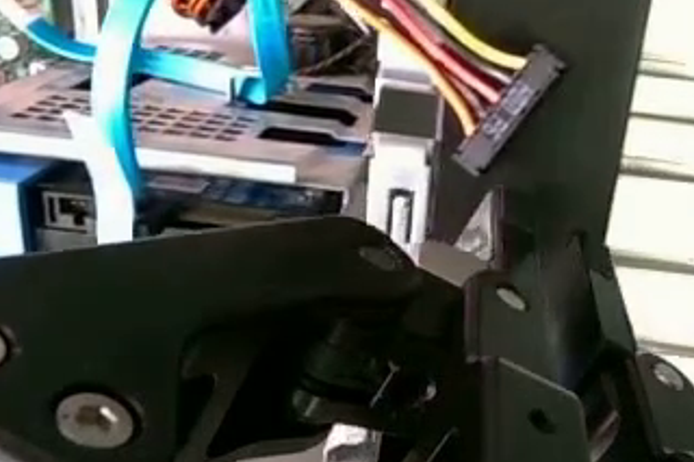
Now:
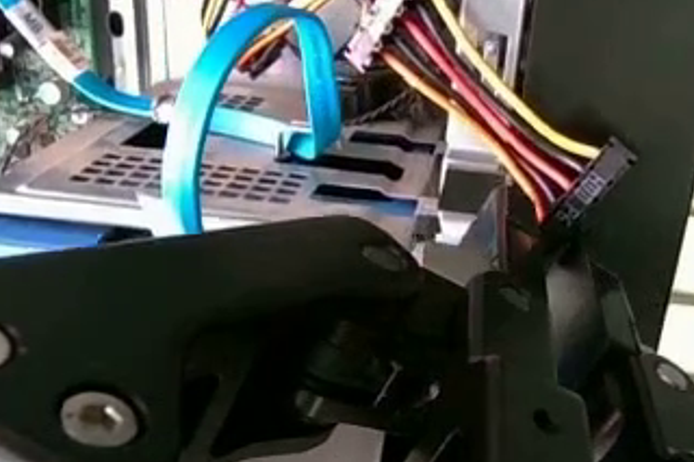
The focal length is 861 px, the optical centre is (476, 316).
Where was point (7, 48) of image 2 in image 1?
out of view
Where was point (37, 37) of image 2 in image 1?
out of view
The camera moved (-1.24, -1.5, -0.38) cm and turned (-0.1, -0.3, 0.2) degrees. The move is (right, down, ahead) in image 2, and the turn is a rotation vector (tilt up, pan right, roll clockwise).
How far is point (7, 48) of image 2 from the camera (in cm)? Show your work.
Same point in image 1: out of view, so can't triangulate
Estimated depth ≈ 30.7 cm
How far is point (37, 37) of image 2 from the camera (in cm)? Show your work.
Same point in image 1: out of view, so can't triangulate
Estimated depth ≈ 26.1 cm
